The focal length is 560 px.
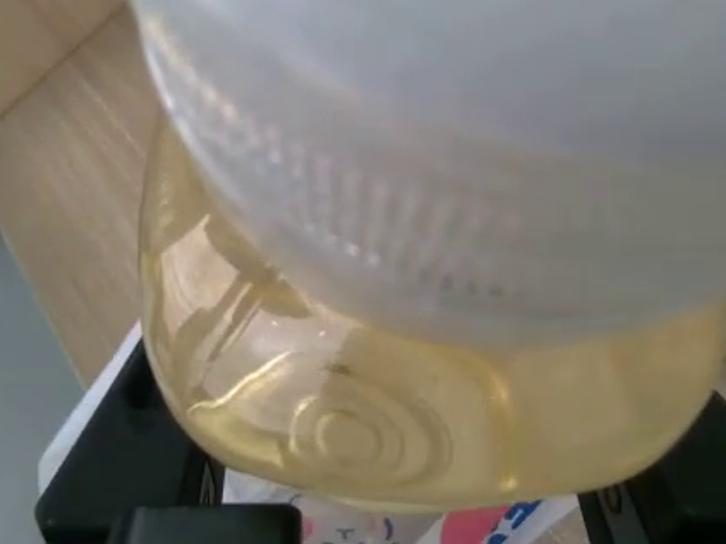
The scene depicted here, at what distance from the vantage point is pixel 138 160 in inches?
16.54

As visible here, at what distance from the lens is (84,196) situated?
1.371 ft

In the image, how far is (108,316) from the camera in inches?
14.08

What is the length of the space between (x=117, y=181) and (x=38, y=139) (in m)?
0.12

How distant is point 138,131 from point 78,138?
62 mm

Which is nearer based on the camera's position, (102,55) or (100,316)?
(100,316)

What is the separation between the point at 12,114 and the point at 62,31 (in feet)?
0.29

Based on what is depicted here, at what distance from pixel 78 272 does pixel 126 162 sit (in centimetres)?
9.5

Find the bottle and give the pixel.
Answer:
(436,352)

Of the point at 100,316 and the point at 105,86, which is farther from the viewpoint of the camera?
the point at 105,86

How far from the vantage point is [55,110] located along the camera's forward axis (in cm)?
48.1

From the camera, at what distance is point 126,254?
1.241 ft

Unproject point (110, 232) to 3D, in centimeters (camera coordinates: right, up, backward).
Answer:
(-18.2, 2.9, -39.3)

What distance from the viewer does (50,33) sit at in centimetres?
48.2

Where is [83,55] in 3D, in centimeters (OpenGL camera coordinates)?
(-26.3, 20.3, -50.6)

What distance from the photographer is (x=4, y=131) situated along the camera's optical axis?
48.9 centimetres

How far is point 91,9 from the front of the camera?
49.0 centimetres
